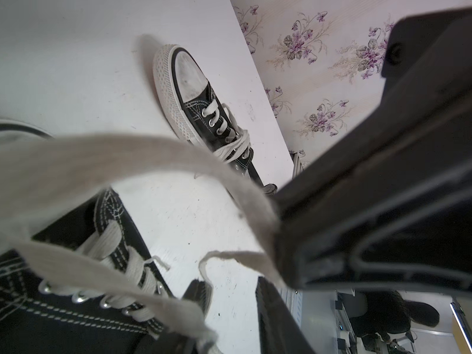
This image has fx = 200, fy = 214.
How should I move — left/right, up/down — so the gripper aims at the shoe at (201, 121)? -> 35 millimeters left / 36 millimeters up.
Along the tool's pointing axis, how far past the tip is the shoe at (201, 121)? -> Around 166 millimeters.
